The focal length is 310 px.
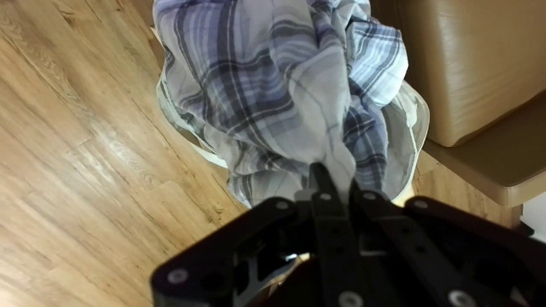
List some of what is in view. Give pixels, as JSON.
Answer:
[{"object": "shirt", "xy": [256, 94]}]

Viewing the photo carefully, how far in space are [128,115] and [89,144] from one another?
0.20 metres

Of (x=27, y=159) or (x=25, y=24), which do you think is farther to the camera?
(x=27, y=159)

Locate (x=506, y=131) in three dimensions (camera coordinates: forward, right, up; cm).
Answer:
(107.4, 79.5, 7.9)

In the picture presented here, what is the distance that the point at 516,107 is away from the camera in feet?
3.56

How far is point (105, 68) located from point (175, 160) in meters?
0.46

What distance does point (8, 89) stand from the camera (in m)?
1.08

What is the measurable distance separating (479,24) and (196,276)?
1.09 metres

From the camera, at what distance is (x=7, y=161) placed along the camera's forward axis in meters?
1.19

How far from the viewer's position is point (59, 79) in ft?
3.62

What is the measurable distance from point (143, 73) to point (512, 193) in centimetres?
129.0

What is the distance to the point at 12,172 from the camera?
1.22 metres

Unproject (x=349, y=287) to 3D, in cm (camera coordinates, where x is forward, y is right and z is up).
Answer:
(7.2, 1.7, -3.1)

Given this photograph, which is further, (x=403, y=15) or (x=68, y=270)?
(x=68, y=270)

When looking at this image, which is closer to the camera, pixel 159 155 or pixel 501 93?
pixel 501 93

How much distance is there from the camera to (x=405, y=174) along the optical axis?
55.0cm

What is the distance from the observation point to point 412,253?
0.09 metres

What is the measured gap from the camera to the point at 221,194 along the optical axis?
4.977ft
